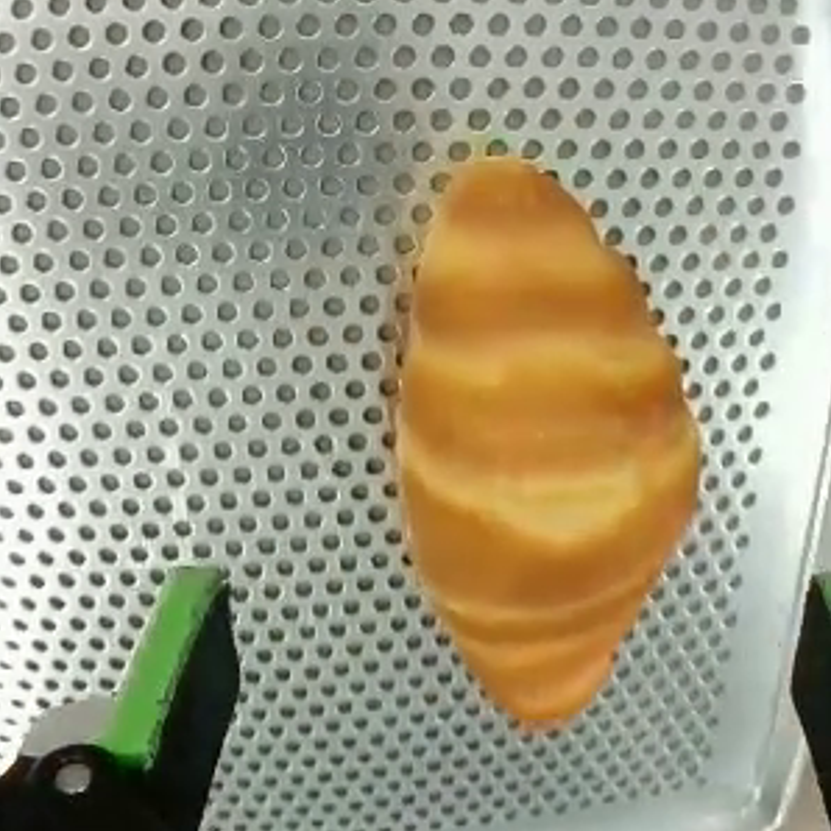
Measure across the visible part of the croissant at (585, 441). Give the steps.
Actual size ≈ 6.5 cm
Opposite edges: (397, 441), (698, 441)
Size in pixels = 698 - 397 = 301 px
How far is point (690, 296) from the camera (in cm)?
24.3
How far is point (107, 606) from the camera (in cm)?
23.9
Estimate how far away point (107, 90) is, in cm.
19.8
